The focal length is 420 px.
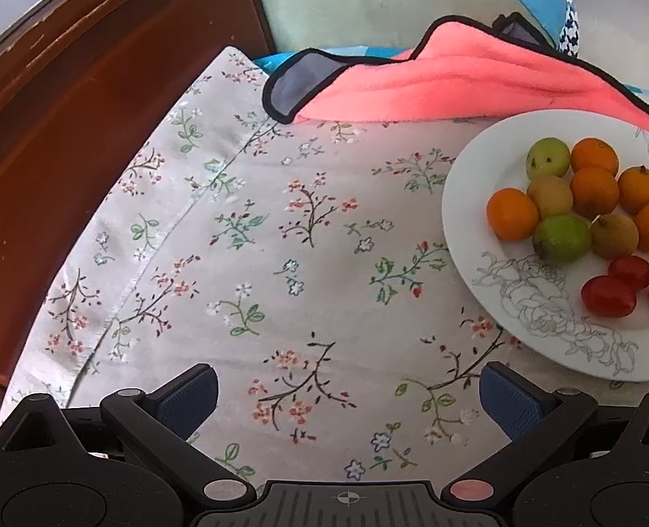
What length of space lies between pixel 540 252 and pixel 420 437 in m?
0.111

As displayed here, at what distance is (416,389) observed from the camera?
193mm

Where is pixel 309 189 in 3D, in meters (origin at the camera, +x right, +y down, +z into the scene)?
(-0.011, -0.050, 0.284)

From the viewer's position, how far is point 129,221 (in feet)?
0.945

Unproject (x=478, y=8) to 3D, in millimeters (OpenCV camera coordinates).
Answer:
(137, -233, 313)

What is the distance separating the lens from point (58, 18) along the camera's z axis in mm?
196

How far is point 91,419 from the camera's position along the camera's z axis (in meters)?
0.087

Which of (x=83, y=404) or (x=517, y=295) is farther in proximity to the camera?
(x=83, y=404)

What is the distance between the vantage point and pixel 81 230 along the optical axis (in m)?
0.280

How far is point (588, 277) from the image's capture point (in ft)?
0.650

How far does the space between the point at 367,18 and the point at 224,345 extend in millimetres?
344

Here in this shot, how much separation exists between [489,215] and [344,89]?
0.499ft

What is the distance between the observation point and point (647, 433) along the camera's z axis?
6.5 centimetres

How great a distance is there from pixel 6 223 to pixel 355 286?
23.4 cm

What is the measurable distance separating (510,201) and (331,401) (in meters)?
0.140

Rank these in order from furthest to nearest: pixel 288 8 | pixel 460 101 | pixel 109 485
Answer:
pixel 288 8, pixel 460 101, pixel 109 485

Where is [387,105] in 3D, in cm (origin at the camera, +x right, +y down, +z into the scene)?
(4.7, -12.0, 30.1)

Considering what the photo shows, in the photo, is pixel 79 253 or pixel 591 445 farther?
pixel 79 253

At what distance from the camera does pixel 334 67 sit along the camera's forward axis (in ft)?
1.065

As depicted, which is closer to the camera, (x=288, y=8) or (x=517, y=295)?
(x=517, y=295)

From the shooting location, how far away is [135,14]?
0.263 metres

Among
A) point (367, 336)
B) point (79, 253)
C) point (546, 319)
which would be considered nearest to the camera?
point (546, 319)

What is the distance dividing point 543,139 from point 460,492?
0.782 feet
